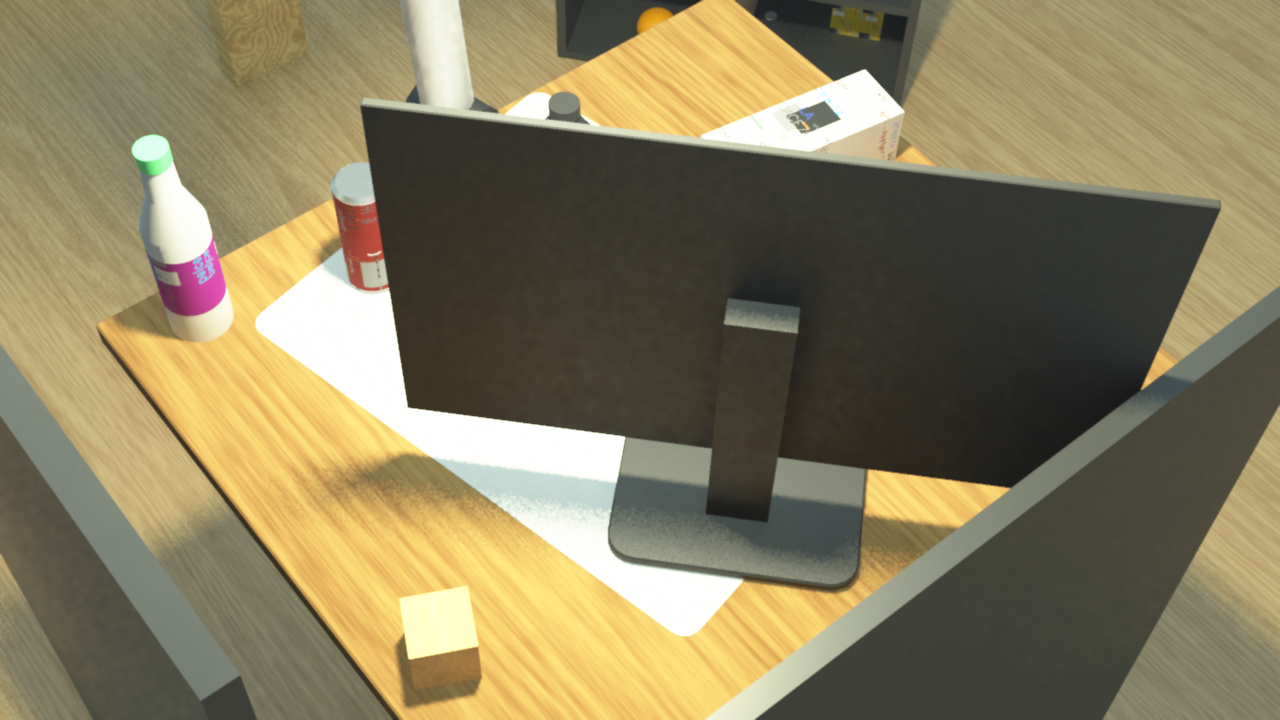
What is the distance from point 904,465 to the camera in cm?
141.1

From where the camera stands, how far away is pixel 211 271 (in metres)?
1.525

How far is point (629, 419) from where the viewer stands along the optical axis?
4.646 ft

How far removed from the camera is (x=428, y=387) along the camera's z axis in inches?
55.98

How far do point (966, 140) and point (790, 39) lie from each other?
14.88 inches

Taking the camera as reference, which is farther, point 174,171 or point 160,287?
point 160,287

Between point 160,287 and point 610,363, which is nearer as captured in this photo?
point 610,363

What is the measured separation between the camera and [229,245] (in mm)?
2743

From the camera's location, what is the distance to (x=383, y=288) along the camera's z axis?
1.617 metres

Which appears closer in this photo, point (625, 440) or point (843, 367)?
point (843, 367)

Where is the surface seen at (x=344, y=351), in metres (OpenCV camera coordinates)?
(-0.279, -0.008, 1.580)

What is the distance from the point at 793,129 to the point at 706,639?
545mm

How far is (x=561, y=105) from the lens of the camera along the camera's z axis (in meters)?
1.557

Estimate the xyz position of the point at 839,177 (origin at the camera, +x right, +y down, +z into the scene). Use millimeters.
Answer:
(137, -125, 1149)

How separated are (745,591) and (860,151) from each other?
0.508 meters

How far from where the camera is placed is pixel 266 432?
1.523 meters

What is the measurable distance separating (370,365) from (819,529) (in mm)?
448

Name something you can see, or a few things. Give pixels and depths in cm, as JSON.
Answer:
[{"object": "bottle", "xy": [180, 248], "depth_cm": 147.8}, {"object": "cube", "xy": [441, 638], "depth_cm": 134.0}]
